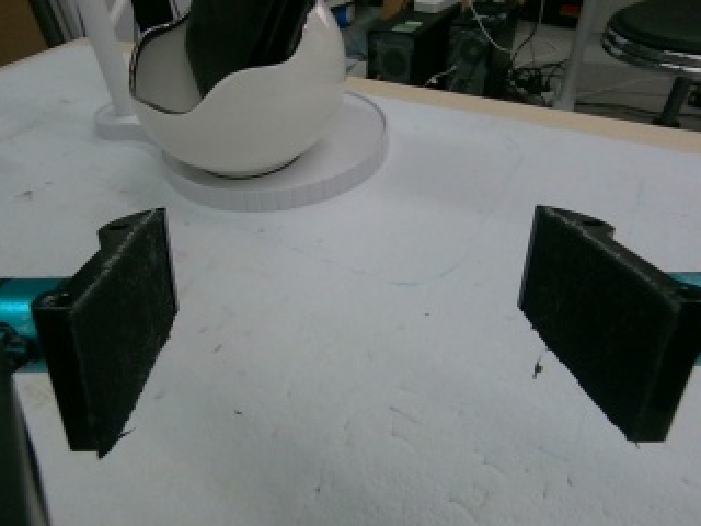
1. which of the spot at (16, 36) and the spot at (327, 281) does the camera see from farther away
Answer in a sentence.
The spot at (16, 36) is farther.
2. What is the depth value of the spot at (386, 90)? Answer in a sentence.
I'd say 46.6 centimetres.
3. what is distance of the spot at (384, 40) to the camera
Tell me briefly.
Close to 144.5 centimetres.
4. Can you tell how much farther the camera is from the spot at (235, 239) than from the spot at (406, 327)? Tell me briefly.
Estimated 5.3 centimetres.
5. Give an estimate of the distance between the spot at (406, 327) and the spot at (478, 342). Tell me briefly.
Estimated: 3.2 centimetres.
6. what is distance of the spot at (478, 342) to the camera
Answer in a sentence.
It's about 21.6 centimetres away.
